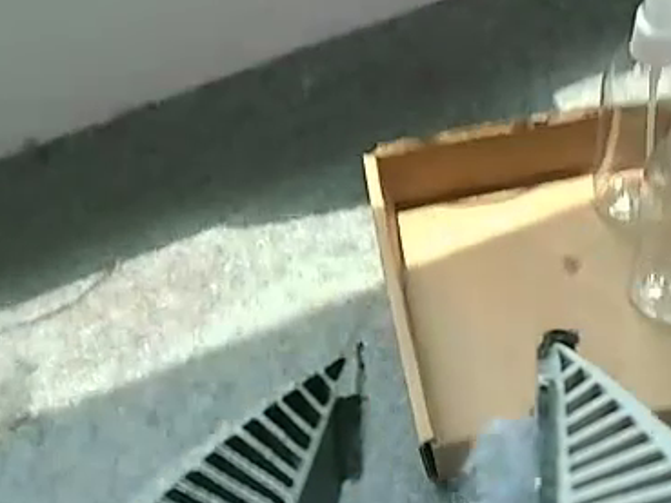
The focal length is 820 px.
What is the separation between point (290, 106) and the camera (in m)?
0.47

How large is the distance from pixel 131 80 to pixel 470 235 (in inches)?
8.70

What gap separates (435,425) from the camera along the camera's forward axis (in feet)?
1.07

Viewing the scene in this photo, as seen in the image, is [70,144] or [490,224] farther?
[70,144]

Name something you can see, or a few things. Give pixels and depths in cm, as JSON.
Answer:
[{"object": "box", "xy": [535, 266], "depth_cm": 37.0}]

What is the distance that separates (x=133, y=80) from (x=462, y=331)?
24.8cm

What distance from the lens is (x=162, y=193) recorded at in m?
0.45

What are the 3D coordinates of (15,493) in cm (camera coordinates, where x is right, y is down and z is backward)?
(-13.3, 10.1, -35.4)

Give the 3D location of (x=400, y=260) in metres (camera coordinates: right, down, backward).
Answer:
(0.030, 0.004, -0.369)

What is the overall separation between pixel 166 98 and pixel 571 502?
434 millimetres

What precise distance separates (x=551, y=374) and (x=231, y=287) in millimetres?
288

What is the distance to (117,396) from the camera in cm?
37.3

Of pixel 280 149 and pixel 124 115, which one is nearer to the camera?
pixel 280 149

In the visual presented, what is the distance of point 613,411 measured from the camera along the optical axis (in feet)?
0.36

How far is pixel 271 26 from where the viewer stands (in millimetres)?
482

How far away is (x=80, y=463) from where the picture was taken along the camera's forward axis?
1.169 feet

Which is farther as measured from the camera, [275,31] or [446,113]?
[275,31]

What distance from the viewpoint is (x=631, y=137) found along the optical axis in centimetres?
32.7
